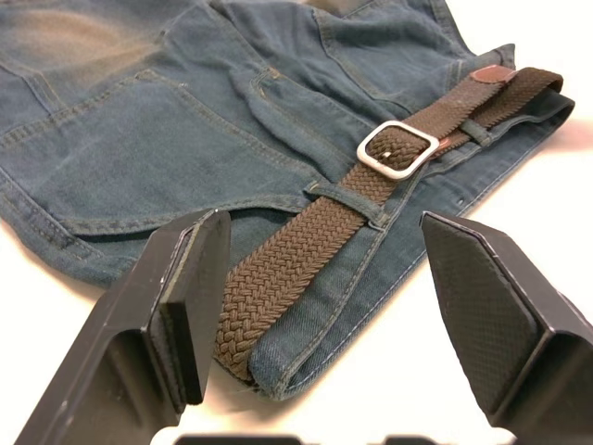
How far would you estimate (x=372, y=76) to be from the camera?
352 millimetres

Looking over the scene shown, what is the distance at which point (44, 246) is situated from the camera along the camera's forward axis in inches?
7.74

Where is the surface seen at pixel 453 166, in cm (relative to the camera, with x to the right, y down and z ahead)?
(10.9, -3.7, 25.0)

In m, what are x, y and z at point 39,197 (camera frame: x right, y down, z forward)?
(-0.149, -0.014, 0.211)

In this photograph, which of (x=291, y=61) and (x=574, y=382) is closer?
(x=574, y=382)

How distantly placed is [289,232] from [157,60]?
230mm

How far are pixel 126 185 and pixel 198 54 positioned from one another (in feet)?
0.558

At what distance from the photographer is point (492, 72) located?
0.302 metres

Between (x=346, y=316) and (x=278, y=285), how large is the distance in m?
0.038

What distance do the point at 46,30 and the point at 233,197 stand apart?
298 mm

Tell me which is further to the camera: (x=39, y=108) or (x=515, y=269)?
(x=39, y=108)

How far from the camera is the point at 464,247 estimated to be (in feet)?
0.246

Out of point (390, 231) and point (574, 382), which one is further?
point (390, 231)

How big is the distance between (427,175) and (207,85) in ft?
0.638

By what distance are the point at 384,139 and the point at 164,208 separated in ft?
0.494

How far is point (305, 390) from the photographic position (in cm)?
16.2

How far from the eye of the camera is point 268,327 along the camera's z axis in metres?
0.160

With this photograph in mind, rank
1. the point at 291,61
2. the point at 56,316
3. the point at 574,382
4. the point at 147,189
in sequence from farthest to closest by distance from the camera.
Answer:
the point at 291,61
the point at 147,189
the point at 56,316
the point at 574,382

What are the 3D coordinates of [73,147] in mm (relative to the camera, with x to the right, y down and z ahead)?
(-149, -49, 244)

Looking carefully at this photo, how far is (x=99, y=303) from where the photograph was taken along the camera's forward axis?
2.26 inches

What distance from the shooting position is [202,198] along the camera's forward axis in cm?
22.7

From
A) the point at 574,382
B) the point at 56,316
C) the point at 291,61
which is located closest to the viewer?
the point at 574,382

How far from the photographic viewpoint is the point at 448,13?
429 millimetres
